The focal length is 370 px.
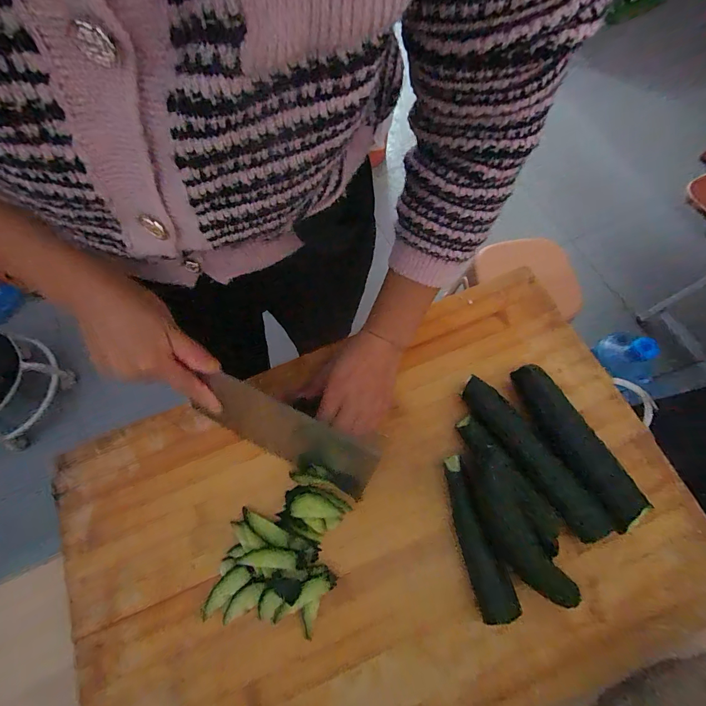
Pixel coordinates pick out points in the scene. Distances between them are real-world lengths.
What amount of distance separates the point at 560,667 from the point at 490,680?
0.205 ft

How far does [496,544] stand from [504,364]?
176 mm

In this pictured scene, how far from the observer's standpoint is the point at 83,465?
0.382 m

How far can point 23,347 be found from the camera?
1.073 metres

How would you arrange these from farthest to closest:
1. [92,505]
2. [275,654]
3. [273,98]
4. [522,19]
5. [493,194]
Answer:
1. [92,505]
2. [275,654]
3. [493,194]
4. [522,19]
5. [273,98]

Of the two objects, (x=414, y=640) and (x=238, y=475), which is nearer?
(x=414, y=640)

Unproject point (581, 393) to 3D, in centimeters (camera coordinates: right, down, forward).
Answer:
(23.9, 4.3, 38.3)

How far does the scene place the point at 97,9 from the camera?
127mm

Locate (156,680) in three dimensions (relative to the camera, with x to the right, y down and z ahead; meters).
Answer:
(-0.166, 0.277, 0.310)

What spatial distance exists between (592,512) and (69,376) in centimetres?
136.9

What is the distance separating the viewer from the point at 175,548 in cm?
34.5

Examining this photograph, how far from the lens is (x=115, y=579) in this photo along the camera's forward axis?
0.339 metres

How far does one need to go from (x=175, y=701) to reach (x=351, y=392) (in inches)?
11.57

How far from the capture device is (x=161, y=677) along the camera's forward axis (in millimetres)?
311

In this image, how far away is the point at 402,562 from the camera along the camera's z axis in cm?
34.6

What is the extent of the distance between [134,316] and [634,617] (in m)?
0.493

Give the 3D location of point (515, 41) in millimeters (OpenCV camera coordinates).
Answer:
(84, -161, 190)

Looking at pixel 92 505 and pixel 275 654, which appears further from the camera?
pixel 92 505

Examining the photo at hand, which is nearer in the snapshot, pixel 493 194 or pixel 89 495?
pixel 493 194

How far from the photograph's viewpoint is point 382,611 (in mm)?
330

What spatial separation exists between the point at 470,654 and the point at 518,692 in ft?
0.158

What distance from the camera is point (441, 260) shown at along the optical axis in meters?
0.311

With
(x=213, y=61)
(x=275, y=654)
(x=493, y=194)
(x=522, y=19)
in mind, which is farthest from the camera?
(x=275, y=654)
